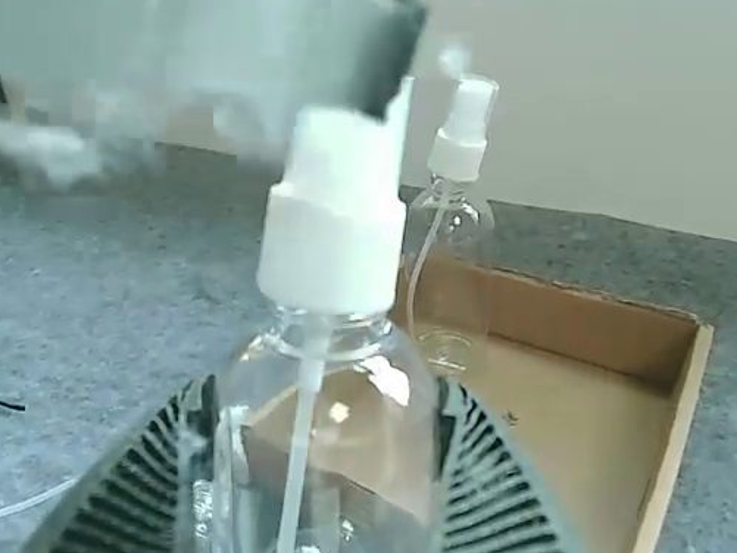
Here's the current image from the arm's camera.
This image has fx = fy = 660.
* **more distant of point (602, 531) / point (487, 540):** Point (602, 531)
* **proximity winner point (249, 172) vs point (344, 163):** Point (344, 163)
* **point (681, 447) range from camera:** 9.5 inches
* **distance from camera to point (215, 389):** 4.6 inches
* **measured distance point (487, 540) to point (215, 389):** 2.1 inches
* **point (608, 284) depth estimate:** 15.9 inches
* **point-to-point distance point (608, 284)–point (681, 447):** 6.9 inches
